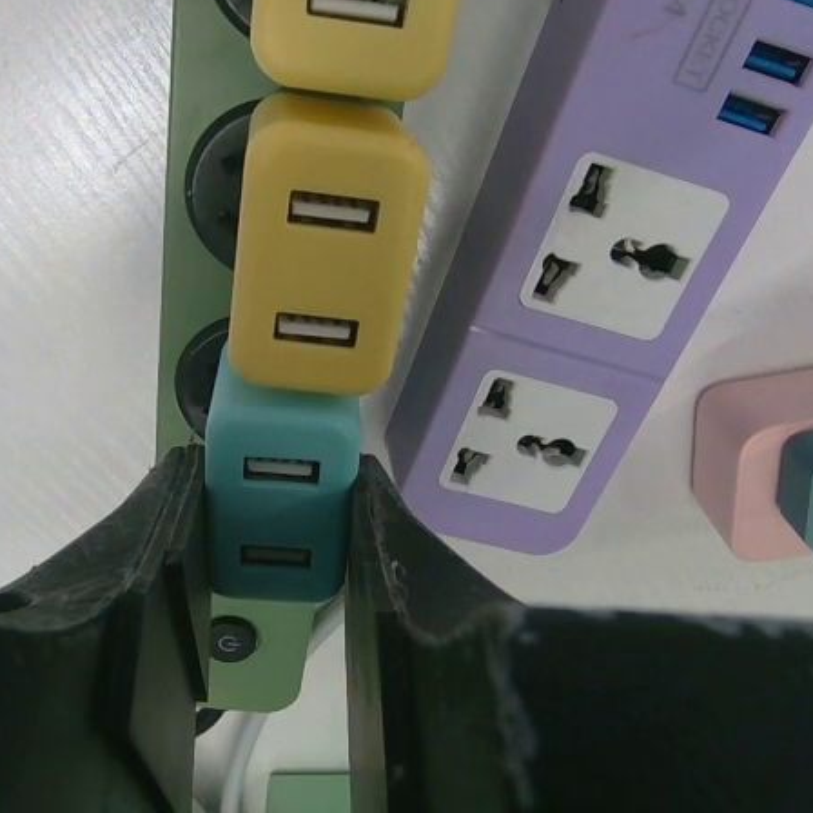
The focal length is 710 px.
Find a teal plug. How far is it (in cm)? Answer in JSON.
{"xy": [284, 449], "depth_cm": 11.2}
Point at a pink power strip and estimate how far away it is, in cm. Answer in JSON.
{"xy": [746, 418], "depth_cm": 17.6}
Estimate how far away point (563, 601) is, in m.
0.232
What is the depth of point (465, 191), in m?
0.167
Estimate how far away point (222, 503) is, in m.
0.116
